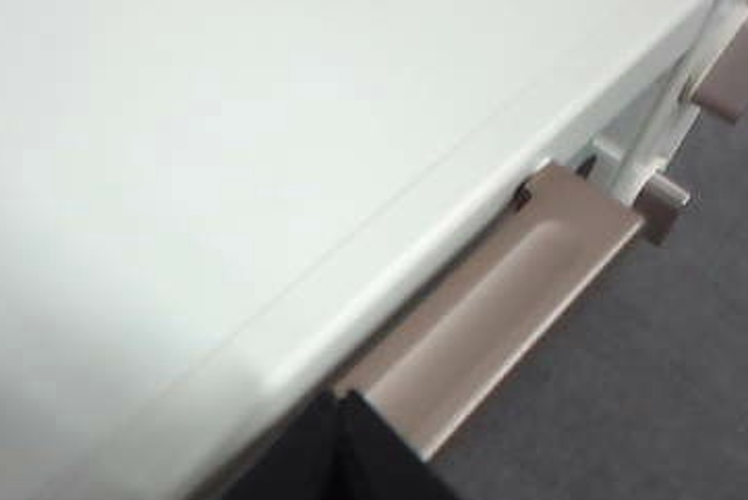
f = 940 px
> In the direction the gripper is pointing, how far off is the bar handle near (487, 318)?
7.3 centimetres.
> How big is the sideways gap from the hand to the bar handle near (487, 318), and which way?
3.1 centimetres right, more or less.
